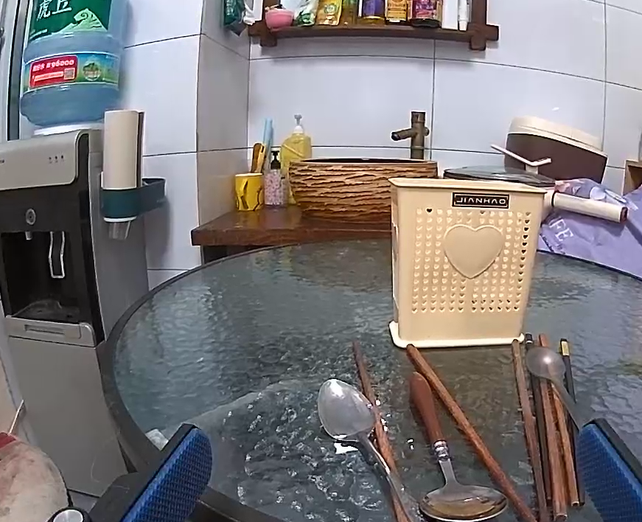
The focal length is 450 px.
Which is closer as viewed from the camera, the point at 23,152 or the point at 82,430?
the point at 23,152

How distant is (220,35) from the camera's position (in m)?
1.121

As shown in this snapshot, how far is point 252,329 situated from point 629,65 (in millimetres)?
1526

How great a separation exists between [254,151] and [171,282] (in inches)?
33.12

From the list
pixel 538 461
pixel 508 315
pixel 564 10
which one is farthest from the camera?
pixel 564 10

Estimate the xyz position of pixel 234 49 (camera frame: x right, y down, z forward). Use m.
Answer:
(-0.278, -0.635, 1.248)

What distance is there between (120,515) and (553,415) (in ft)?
0.998

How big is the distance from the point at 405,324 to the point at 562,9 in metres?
1.385

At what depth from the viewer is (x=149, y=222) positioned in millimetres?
1134

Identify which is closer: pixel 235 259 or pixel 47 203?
pixel 235 259

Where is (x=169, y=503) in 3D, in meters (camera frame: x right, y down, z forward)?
(-0.035, 0.052, 0.085)

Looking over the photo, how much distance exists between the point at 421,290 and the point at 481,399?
0.394 feet

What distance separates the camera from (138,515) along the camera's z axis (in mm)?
73

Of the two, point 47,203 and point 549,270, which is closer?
point 549,270

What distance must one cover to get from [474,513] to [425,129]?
49.05 inches

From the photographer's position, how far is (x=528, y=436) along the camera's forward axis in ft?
0.880

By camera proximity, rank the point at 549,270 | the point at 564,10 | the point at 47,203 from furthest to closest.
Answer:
the point at 564,10 > the point at 47,203 > the point at 549,270

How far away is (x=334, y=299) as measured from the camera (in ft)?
1.863

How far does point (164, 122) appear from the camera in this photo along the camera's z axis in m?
1.065

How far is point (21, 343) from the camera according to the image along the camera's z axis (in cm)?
94.7

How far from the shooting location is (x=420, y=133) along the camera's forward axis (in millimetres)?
1286

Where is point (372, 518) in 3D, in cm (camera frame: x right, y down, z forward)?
(2.4, 13.8, 21.4)

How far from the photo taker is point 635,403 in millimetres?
292
